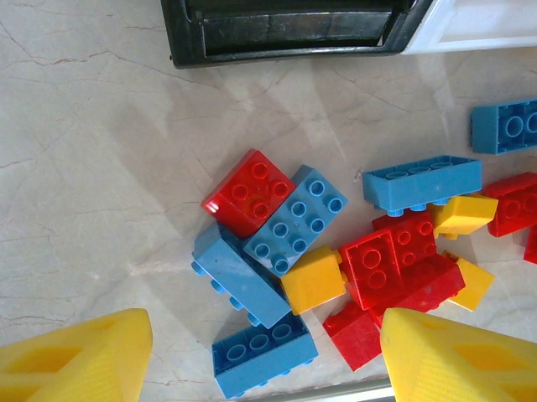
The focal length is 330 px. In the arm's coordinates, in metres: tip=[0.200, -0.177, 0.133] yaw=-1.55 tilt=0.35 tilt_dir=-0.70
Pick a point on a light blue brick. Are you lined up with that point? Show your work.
Light blue brick: at (237, 275)
Spot straight below the gripper: (225, 234)
Offset right in the image: about 0.006 m
Offset up in the image: about -0.022 m
Image right, in the arm's axes = (cos(yaw), sin(yaw)) = (cos(-1.55), sin(-1.55)) = (0.021, -1.000)
Image up, in the arm's axes = (-sin(yaw), cos(yaw)) = (1.000, 0.021)
Move = offset right * image right + offset up * image up = 0.006 * (0.021, -1.000) + (-0.022) * (1.000, 0.021) = (-0.022, -0.006) m
Goal = tip + move = (0.200, -0.177) + (-0.022, -0.006) = (0.178, -0.183) m
Distance to move = sqrt((-0.022)^2 + (-0.006)^2) = 0.023 m
Lined up (within 0.02 m)? 0.023 >= 0.02, so no
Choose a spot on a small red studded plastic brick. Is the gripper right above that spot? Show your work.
Small red studded plastic brick: at (254, 188)
Spot straight below the gripper: (225, 234)
Offset right in the image: about 0.018 m
Offset up in the image: about 0.024 m
Image right, in the arm's axes = (cos(yaw), sin(yaw)) = (cos(-1.55), sin(-1.55)) = (0.021, -1.000)
Image up, in the arm's axes = (-sin(yaw), cos(yaw)) = (1.000, 0.021)
Move = offset right * image right + offset up * image up = 0.018 * (0.021, -1.000) + 0.024 * (1.000, 0.021) = (0.024, -0.017) m
Goal = tip + move = (0.200, -0.177) + (0.024, -0.017) = (0.224, -0.194) m
Distance to move = sqrt(0.024^2 + (-0.017)^2) = 0.029 m
Lined up (within 0.02 m)? 0.029 >= 0.02, so no
